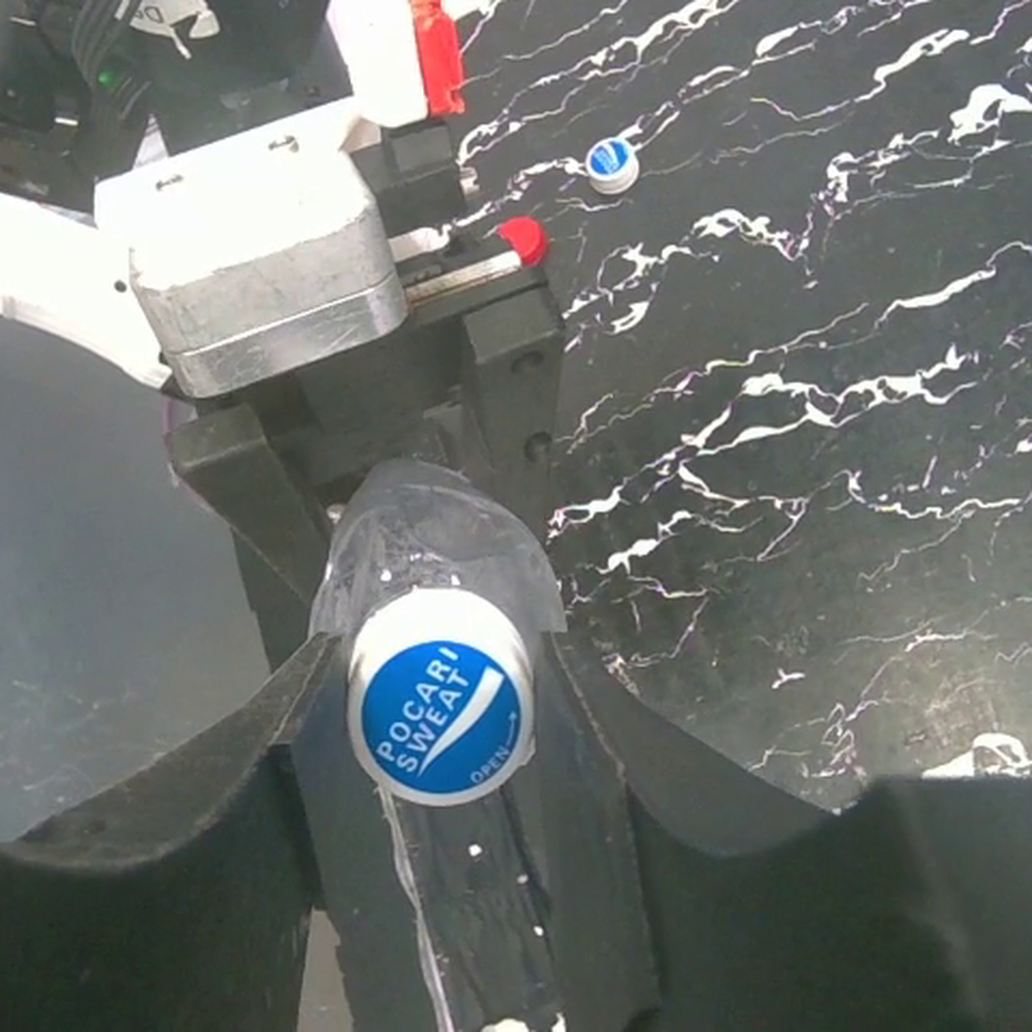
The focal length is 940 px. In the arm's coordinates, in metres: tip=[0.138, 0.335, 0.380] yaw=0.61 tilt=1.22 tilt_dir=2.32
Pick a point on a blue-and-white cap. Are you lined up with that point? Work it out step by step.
Blue-and-white cap: at (437, 678)
Going straight down, the gripper lands at: (443, 644)
Error right in the picture ≈ 0.003 m
Error up in the picture ≈ -0.007 m
Picture right, in the arm's axes = (cos(yaw), sin(yaw)) = (cos(0.61), sin(0.61)) = (0.820, 0.573)
Picture up, in the arm's axes = (-sin(yaw), cos(yaw)) = (-0.573, 0.820)
Move = error right × picture right + error up × picture up = 0.003 × (0.820, 0.573) + (-0.007) × (-0.573, 0.820) = (0.006, -0.004) m
Goal = tip + move = (0.138, 0.335) + (0.006, -0.004) = (0.144, 0.331) m
Length of the move = √(0.006² + (-0.004)²) = 0.007 m
Lined up (within 0.02 m)? 0.007 < 0.02, so yes
